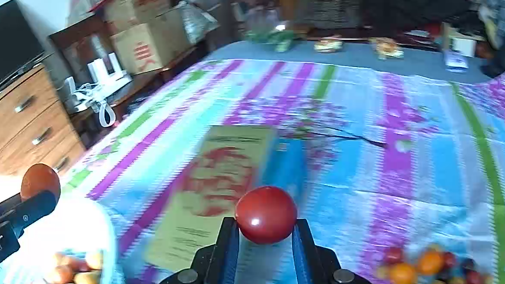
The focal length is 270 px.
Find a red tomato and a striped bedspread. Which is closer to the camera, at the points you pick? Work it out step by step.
Red tomato: at (266, 213), depth ≈ 11.0 cm
Striped bedspread: at (465, 170), depth ≈ 44.4 cm
Depths: 11.0 < 44.4
Closer: red tomato
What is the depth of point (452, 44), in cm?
101.7
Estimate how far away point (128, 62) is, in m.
1.498
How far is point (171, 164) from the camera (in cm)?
59.2
